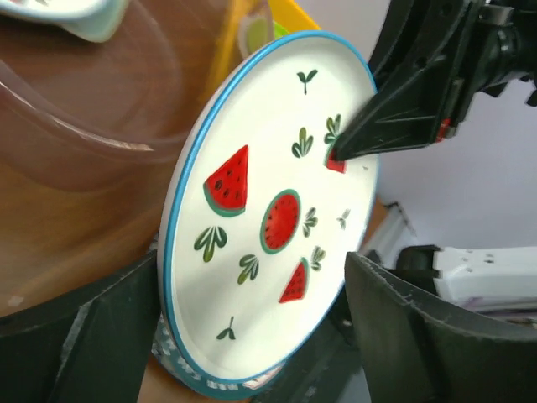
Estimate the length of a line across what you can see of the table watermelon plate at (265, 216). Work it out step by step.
True size ≈ 18.3 cm
Edges: (210, 380), (326, 32)
Size in the image = √((326 − 210)² + (380 − 32)²) = 367 px
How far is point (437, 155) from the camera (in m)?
0.693
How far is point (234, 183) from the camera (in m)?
0.159
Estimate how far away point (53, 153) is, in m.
0.314
